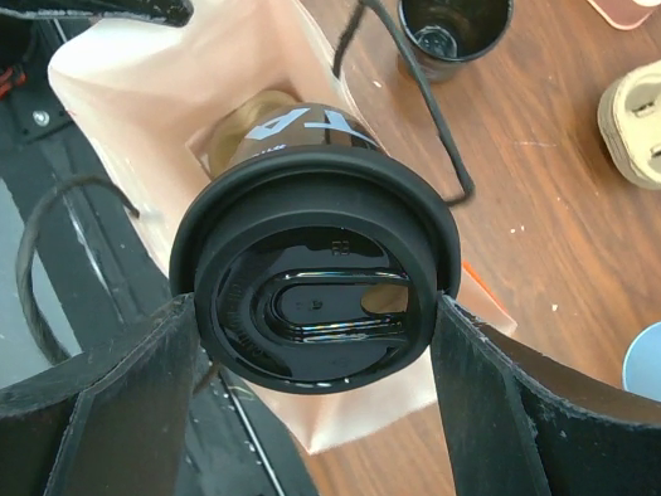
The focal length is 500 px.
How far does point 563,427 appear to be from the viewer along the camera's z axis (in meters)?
0.063

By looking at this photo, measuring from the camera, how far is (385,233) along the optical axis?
0.128 m

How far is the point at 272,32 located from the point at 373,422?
22.0cm

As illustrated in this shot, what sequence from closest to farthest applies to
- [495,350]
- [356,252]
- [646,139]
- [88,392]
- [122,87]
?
1. [88,392]
2. [495,350]
3. [356,252]
4. [122,87]
5. [646,139]

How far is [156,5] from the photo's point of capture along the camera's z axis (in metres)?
0.205

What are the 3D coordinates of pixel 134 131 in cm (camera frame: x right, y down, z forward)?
(-10.4, -6.2, 25.9)

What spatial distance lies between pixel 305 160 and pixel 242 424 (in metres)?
0.414

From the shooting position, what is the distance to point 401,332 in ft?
0.484

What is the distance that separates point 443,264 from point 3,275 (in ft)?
1.603

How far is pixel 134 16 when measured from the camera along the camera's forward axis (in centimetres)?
20.6

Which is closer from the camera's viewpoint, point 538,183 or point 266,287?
point 266,287

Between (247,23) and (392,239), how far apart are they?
192 millimetres

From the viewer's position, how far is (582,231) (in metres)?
0.483

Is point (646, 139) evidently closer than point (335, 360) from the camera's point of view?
No

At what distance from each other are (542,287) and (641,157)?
14.4 cm

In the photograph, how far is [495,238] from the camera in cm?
48.3

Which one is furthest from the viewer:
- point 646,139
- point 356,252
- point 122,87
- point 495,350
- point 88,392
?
point 646,139

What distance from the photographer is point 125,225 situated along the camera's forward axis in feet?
1.584

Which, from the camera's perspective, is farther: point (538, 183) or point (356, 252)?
point (538, 183)

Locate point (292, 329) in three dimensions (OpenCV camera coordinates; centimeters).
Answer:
(-1.2, 2.5, 15.1)

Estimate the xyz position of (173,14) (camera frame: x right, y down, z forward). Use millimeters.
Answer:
(-69, -102, 212)

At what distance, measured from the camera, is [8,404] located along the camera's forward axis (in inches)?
2.45

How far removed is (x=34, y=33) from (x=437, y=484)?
1.928 feet
